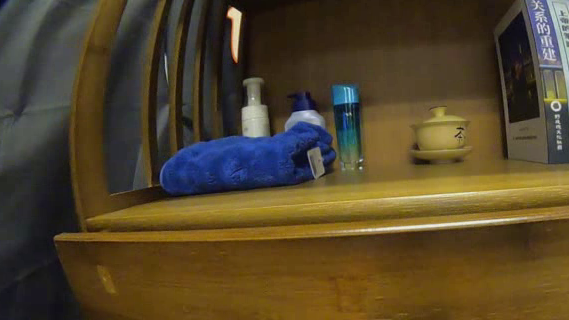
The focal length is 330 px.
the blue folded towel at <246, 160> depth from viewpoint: 36 centimeters
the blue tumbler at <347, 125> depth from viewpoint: 55 centimeters
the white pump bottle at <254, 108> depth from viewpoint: 60 centimeters
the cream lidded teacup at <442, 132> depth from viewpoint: 45 centimeters
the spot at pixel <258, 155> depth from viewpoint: 36 centimeters
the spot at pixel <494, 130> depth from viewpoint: 50 centimeters
